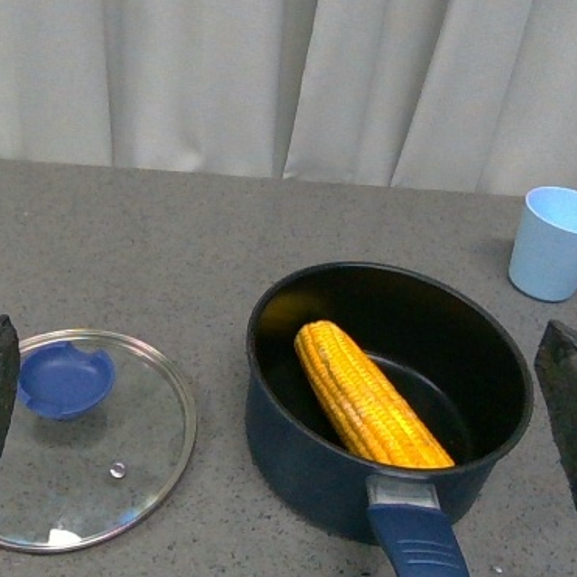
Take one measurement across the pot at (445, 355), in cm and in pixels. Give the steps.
Real size: about 18.0 cm
Opposite edges: (332, 532), (421, 276)
Size in pixels = sqrt((421 - 332)^2 + (532 - 276)^2) = 271 px
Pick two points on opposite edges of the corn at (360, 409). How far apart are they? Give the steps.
Real size: about 4.3 cm
Opposite edges: (336, 428), (391, 385)
Size in pixels = sqrt((391 - 336)^2 + (428 - 385)^2) = 70 px
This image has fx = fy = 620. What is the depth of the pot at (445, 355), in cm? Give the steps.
Depth = focal length * real size / size in pixels = 620 * 18.0 / 271 = 41.2 cm
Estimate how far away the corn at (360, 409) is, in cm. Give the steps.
Depth = focal length * real size / size in pixels = 620 * 4.3 / 70 = 38.1 cm
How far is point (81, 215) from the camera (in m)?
0.629
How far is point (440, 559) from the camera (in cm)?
26.9
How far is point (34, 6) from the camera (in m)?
0.614
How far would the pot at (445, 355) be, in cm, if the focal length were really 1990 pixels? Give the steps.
Depth = focal length * real size / size in pixels = 1990 * 18.0 / 271 = 132.2 cm
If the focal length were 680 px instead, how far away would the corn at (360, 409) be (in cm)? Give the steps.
Depth = focal length * real size / size in pixels = 680 * 4.3 / 70 = 41.8 cm
